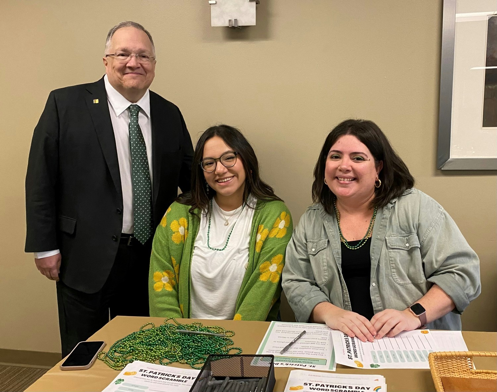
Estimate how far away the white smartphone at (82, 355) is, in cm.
129.0
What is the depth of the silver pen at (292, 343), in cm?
133.2
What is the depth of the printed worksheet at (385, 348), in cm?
127.6
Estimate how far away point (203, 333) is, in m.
1.43
